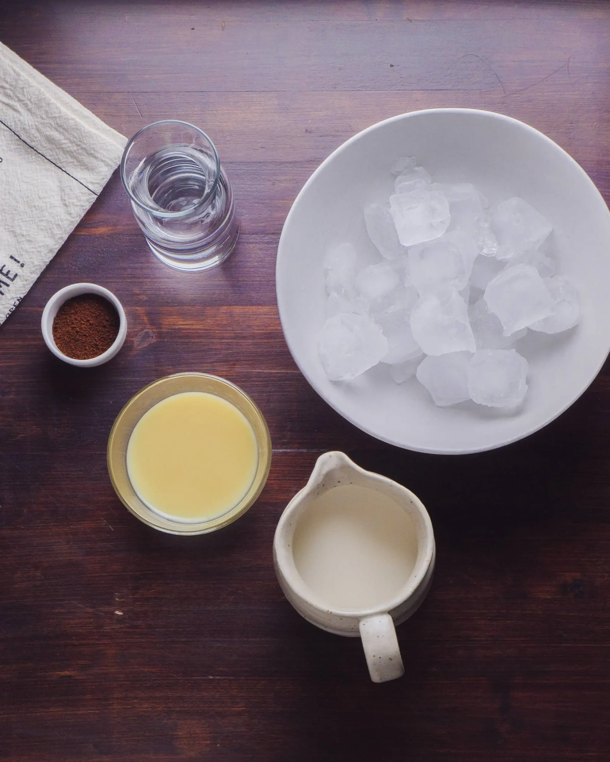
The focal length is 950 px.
Width-wise, the ceramic creamer pitcher comes in at 8 centimeters.
In camera coordinates, the ceramic creamer pitcher has a depth of 45 centimeters.
A grasp on the glass bowl at (152,400) requires a jaw opening of about 9 centimeters.
The estimated length of the ceramic creamer pitcher is 11 centimeters.
The span of the small white ramekin from edge to edge is 5 centimeters.
A gripper closing on the clear drinking glass needs an opening of about 6 centimeters.
